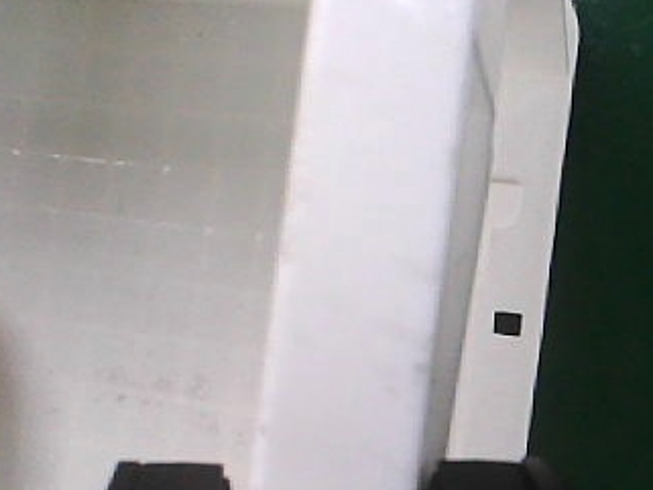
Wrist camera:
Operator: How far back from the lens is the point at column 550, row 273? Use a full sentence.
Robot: The distance from the camera to the point at column 550, row 273 is 12.0 inches.
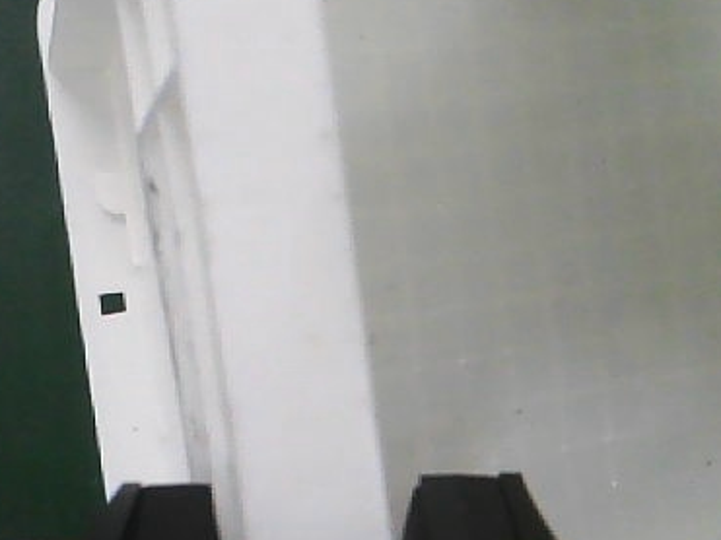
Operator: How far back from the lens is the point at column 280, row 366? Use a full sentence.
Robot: The distance from the camera to the point at column 280, row 366 is 3.9 inches.
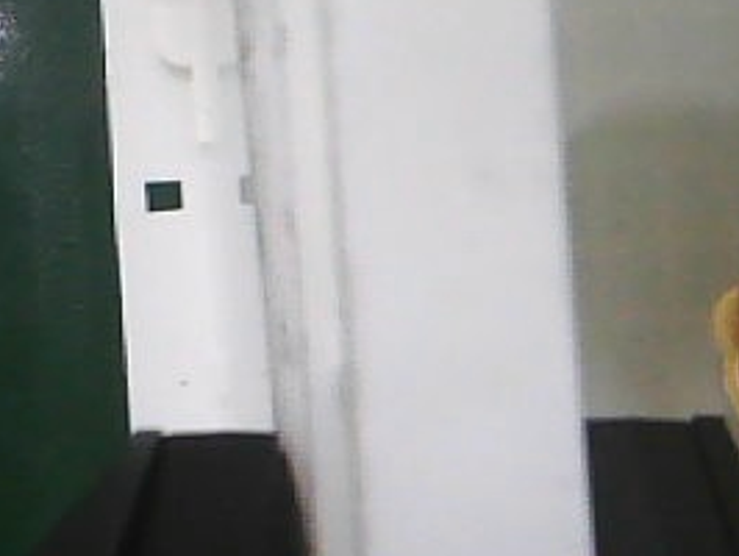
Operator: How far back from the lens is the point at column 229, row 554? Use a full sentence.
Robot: The distance from the camera to the point at column 229, row 554 is 3.7 inches.
